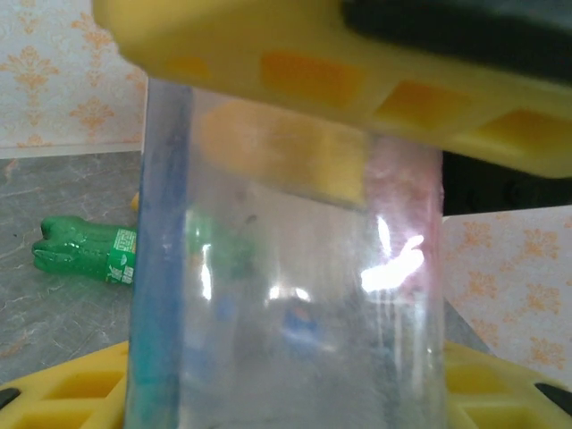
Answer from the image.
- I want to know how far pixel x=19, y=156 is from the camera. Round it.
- It's roughly 18 inches from the lens.
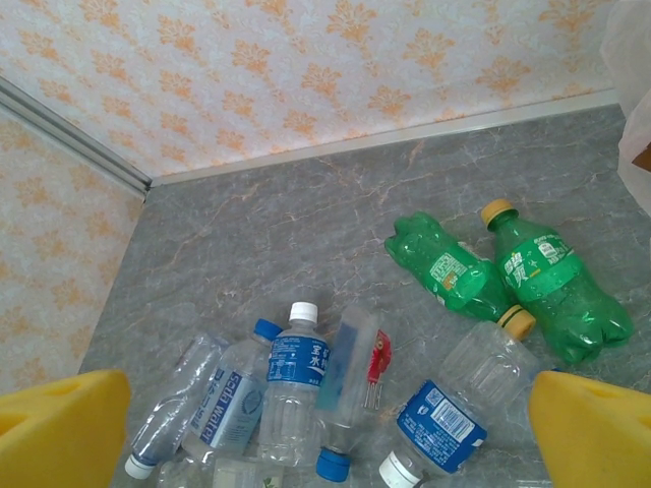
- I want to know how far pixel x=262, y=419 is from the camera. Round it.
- It's roughly 16 inches from the lens.
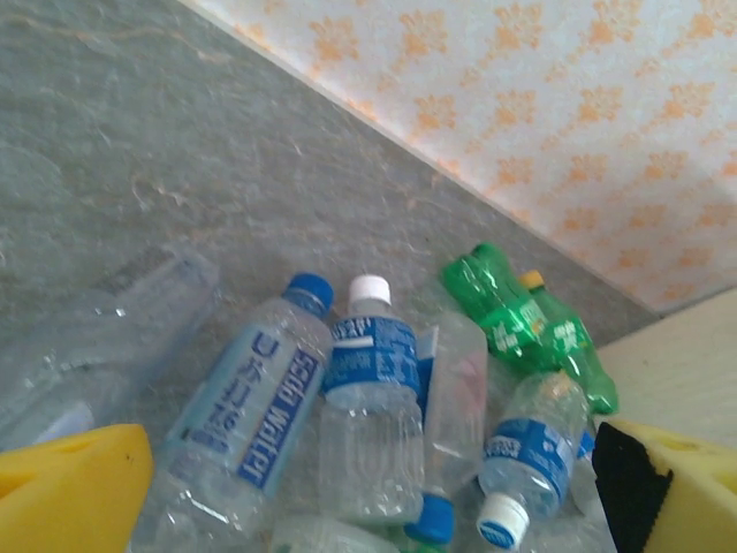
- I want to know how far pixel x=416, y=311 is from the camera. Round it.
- It's roughly 16 inches from the lens.
